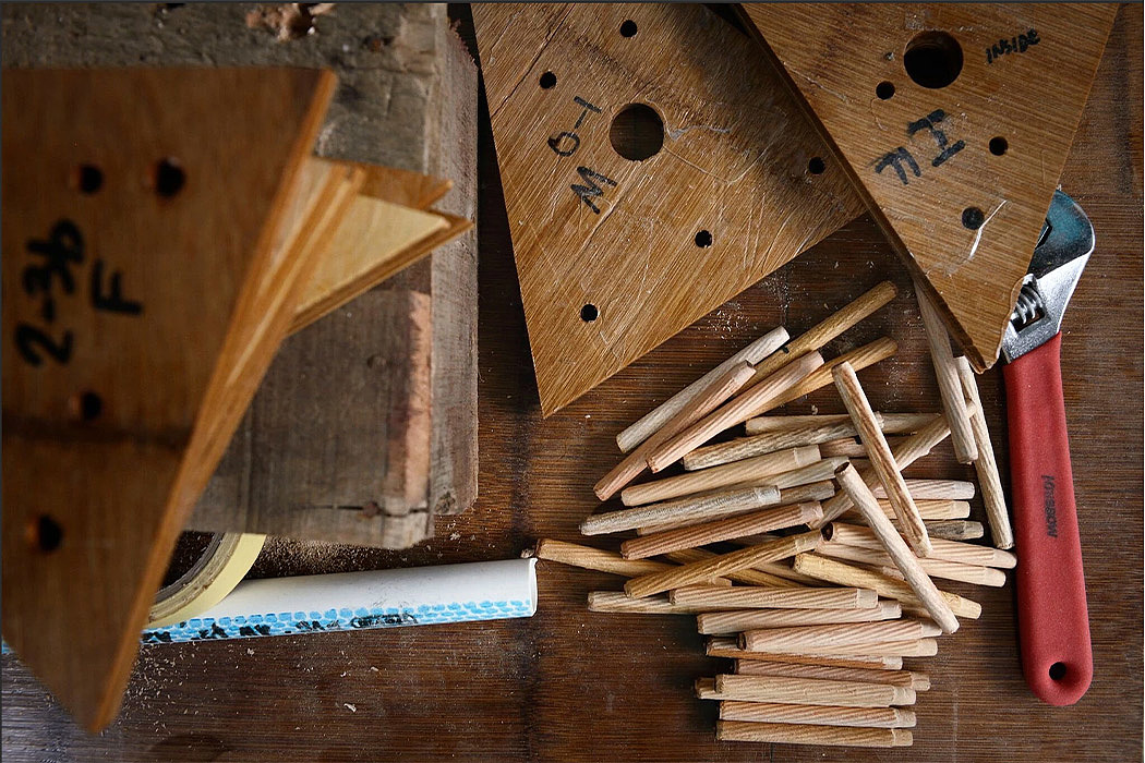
So how far away from us is the adjustable wrench in this picture (m)? Leave out the unit. 0.397
Give the true size of the adjustable wrench along its longest axis. In m, please. Leave out the unit. 0.195
